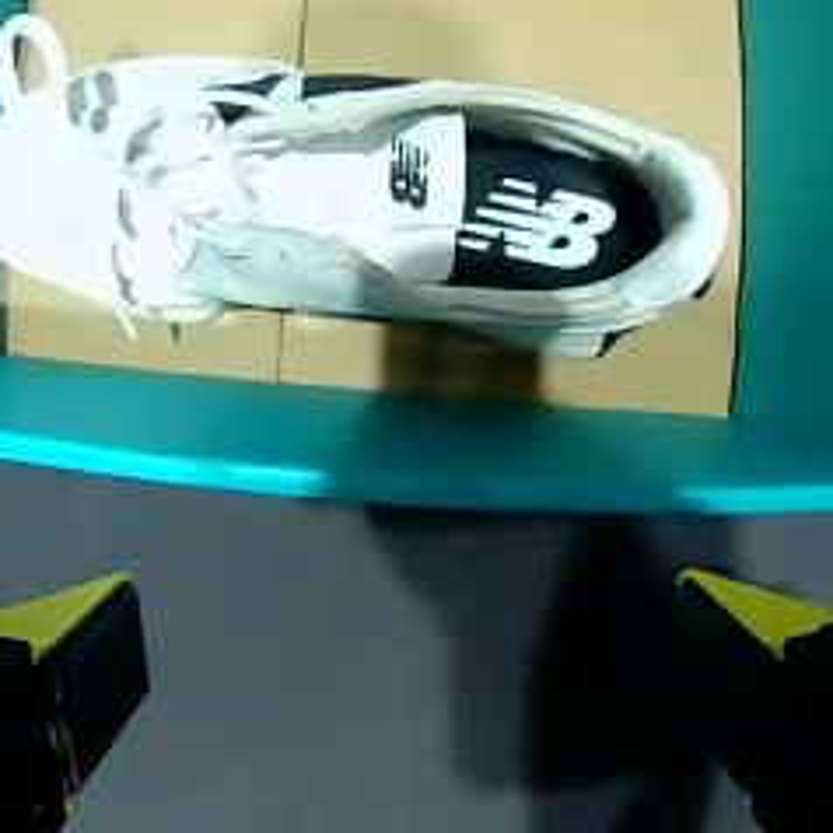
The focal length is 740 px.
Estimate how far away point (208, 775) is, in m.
0.331
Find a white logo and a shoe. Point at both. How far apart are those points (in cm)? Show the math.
White logo: pixel (551, 232), depth ≈ 27.3 cm
Shoe: pixel (176, 190), depth ≈ 23.2 cm
Difference across the image ≈ 12.9 cm
Depth difference = 27.3 − 23.2 = 4.1 cm
Distance = √(difference across the image² + depth difference²) = √(12.9² + 4.1²) = 13.5 cm
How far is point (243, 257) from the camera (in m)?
0.227
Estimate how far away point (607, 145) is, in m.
0.237
